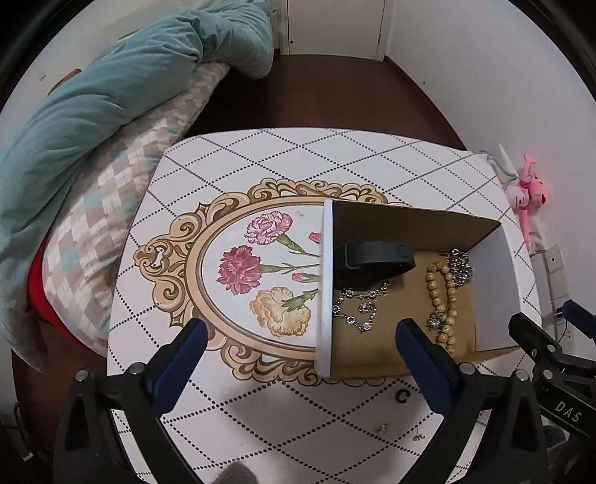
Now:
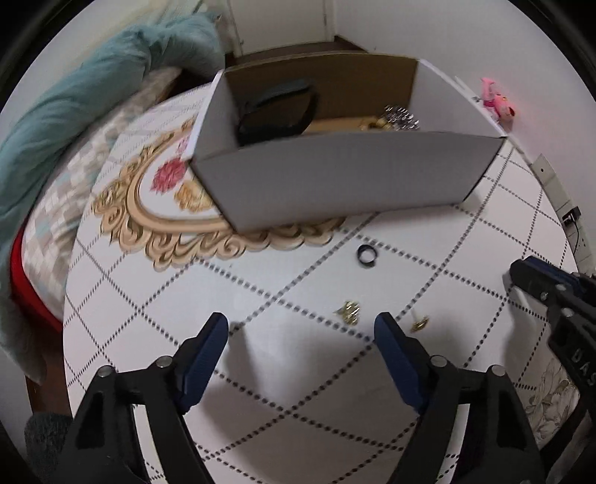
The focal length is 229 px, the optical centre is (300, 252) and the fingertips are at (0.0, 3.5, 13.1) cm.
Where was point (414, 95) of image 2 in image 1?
[478, 247]
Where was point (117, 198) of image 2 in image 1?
[172, 268]
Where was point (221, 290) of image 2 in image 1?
[300, 408]
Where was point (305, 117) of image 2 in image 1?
[394, 273]
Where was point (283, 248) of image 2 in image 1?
[350, 385]
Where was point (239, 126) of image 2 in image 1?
[338, 271]
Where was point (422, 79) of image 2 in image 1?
[492, 241]
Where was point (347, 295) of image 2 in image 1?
[384, 420]
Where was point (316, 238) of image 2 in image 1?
[374, 380]
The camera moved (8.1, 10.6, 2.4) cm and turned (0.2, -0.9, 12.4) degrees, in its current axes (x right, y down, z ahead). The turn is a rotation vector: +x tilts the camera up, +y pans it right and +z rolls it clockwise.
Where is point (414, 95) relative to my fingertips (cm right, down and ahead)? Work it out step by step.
Same point in image 1: (478, 247)
Lens distortion: too large to triangulate
Estimated depth ~ 16.2 cm
Right of the camera ~ 11.1 cm
Down from the camera ~ -15.3 cm
Offset = (right, down, depth) - fingertips = (11.1, -15.3, 16.2) - (0.0, 3.5, 13.1) = (11.1, -18.8, 3.1) cm
Between the fingers? no
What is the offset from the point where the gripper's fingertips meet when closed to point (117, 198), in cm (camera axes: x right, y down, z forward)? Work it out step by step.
Same point in image 1: (172, 268)
Lens distortion: too large to triangulate
Estimated depth ~ 19.1 cm
Right of the camera ~ -20.5 cm
Down from the camera ~ -6.1 cm
Offset = (right, down, depth) - fingertips = (-20.5, -6.1, 19.1) - (0.0, 3.5, 13.1) = (-20.5, -9.6, 6.0) cm
Between the fingers? no
